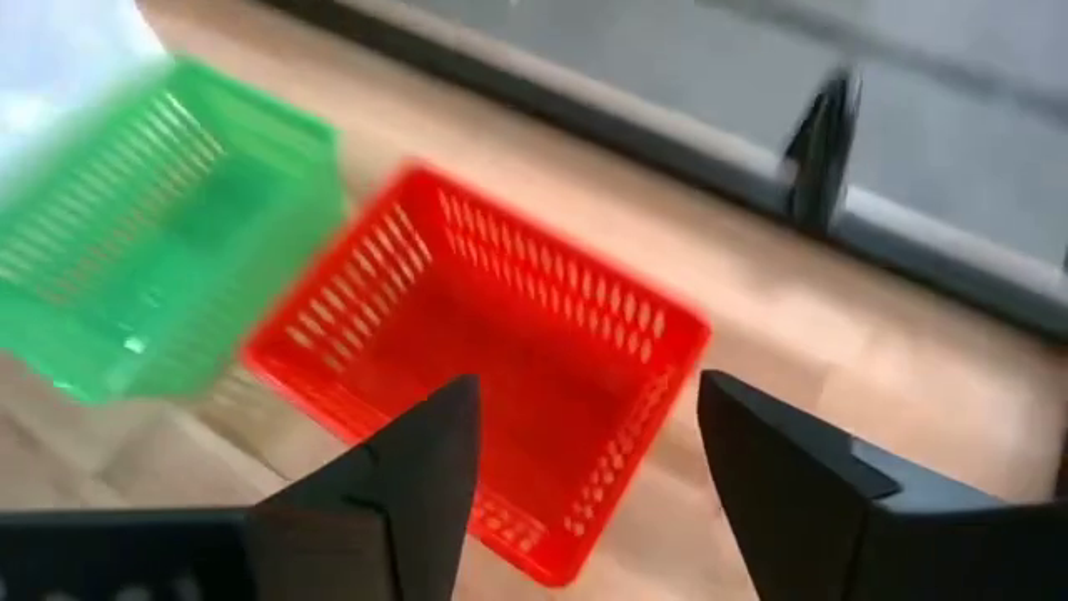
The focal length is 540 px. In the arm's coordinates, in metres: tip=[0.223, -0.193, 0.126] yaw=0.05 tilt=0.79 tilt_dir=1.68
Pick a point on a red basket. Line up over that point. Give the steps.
Red basket: pixel (451, 292)
Going straight down, the gripper lands at: (586, 479)
Error right in the image ~ -0.068 m
Error up in the image ~ 0.091 m
Image right, in the arm's axes = (cos(yaw), sin(yaw)) = (cos(0.05), sin(0.05)) = (0.999, 0.050)
Image up, in the arm's axes = (-sin(yaw), cos(yaw)) = (-0.050, 0.999)
Move = error right * image right + error up * image up = -0.068 * (0.999, 0.050) + 0.091 * (-0.050, 0.999) = (-0.072, 0.088) m
Goal = tip + move = (0.223, -0.193) + (-0.072, 0.088) = (0.151, -0.105) m
Length of the move = sqrt((-0.072)**2 + 0.088**2) = 0.114 m
Already lined up (within 0.02 m)? 0.114 >= 0.02, so no
